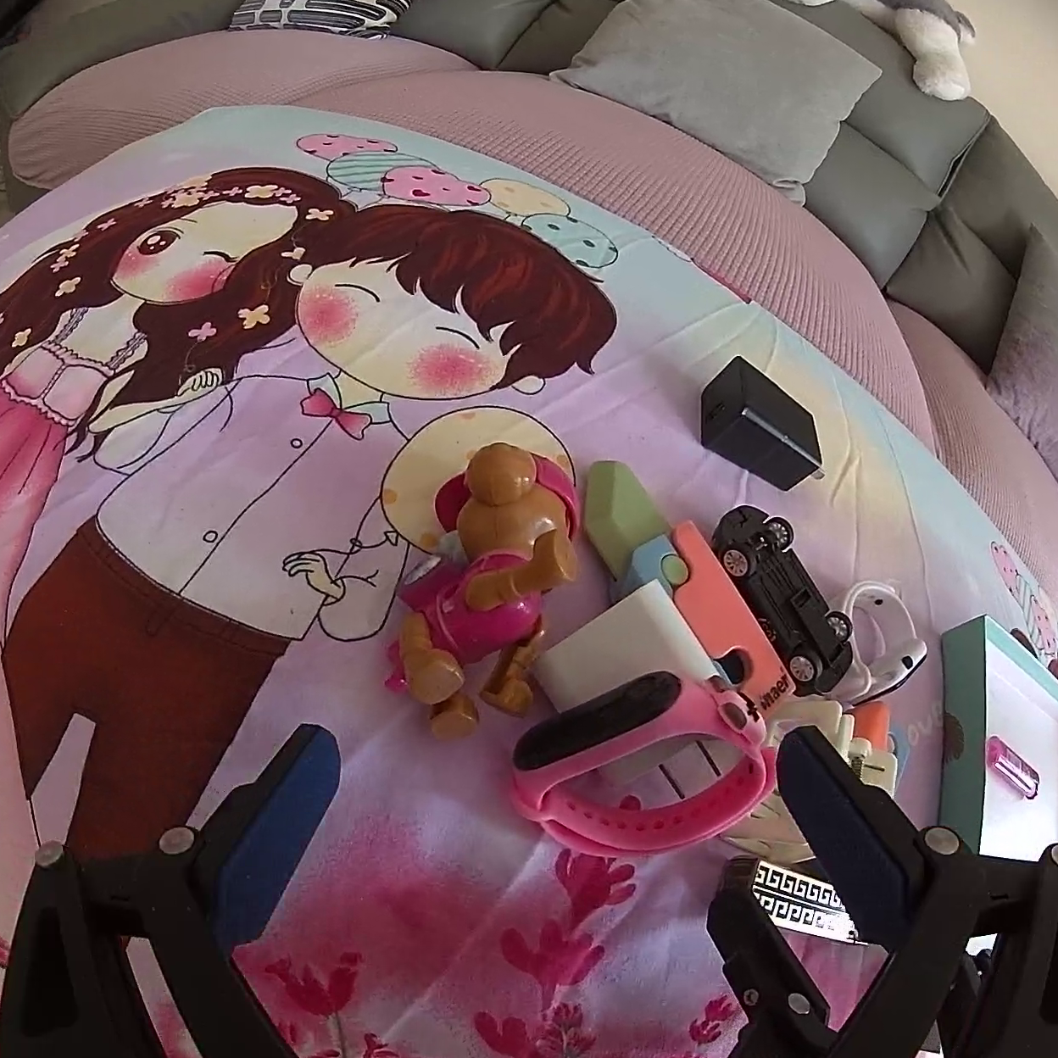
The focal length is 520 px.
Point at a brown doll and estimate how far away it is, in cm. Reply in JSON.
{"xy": [512, 509], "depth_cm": 13.1}
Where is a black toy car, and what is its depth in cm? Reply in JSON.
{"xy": [804, 632], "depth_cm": 16.9}
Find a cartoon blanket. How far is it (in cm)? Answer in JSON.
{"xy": [177, 420], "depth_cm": 13.5}
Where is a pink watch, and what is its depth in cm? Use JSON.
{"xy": [658, 708], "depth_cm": 10.9}
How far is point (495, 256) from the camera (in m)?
0.21
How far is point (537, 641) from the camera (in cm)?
12.8
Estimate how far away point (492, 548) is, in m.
0.13
